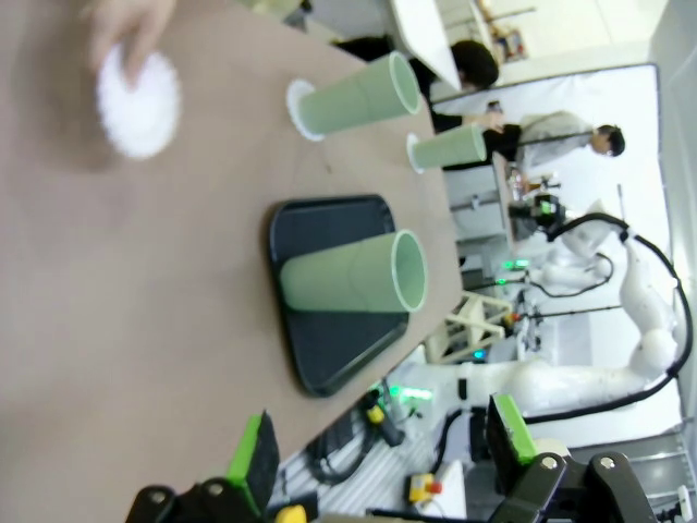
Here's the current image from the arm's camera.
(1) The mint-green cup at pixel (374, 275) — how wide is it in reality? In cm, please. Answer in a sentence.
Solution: For the mint-green cup at pixel (374, 275), the width is 7.3 cm.
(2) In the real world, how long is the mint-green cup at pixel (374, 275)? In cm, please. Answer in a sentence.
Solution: Tip to tip, the mint-green cup at pixel (374, 275) measures about 17.1 cm.
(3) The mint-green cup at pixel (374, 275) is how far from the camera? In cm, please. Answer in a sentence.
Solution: The scene depth at the mint-green cup at pixel (374, 275) is 39.4 cm.
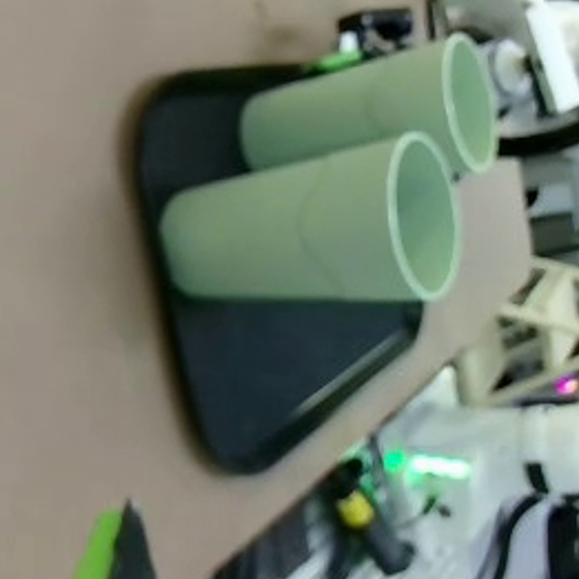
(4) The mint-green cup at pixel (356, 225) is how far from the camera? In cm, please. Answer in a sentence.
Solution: The scene depth at the mint-green cup at pixel (356, 225) is 39.0 cm.
